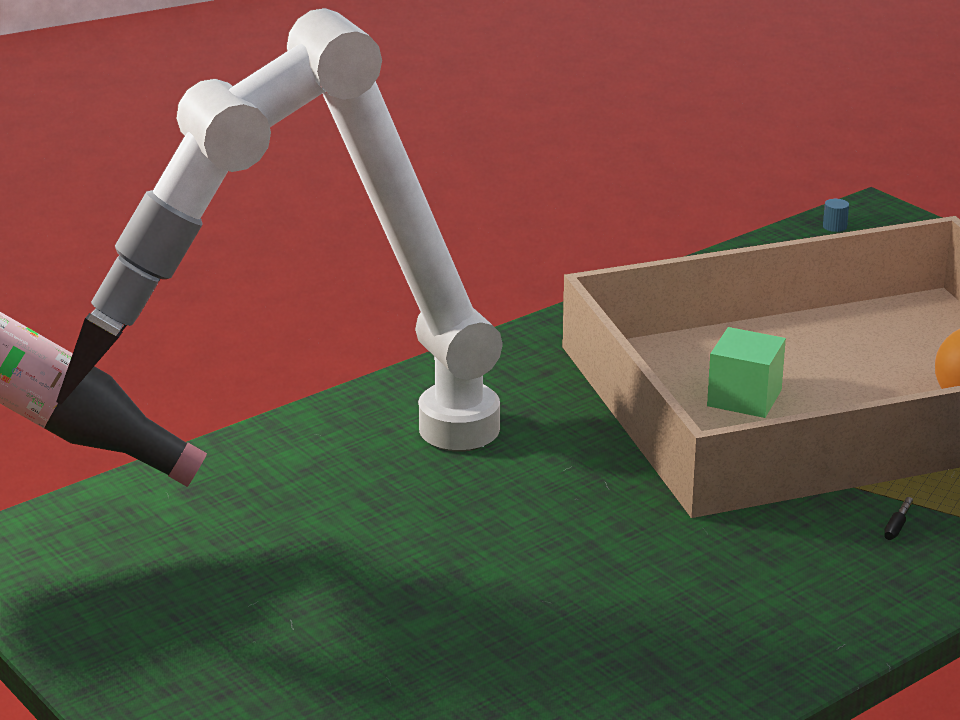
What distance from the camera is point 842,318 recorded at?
192.6cm

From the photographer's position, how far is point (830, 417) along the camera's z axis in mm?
1631

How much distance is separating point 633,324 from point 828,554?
14.64 inches

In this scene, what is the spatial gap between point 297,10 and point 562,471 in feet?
9.946

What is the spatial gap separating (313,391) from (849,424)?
1.532m

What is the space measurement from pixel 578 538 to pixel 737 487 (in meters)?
0.137

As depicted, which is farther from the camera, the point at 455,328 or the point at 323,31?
the point at 455,328

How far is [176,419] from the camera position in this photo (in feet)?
9.840

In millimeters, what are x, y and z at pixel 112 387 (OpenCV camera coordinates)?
(-278, 21, 1543)

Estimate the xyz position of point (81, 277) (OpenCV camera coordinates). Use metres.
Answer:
(-0.666, -0.138, 3.405)

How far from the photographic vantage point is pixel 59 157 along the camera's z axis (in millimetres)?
3843

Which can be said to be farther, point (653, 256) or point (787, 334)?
point (653, 256)

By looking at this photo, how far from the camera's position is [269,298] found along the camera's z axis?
10.948 feet

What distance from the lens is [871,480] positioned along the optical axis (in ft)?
5.499

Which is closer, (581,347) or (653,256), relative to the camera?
(581,347)

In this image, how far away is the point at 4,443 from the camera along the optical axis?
115.78 inches

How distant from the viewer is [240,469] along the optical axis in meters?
1.701
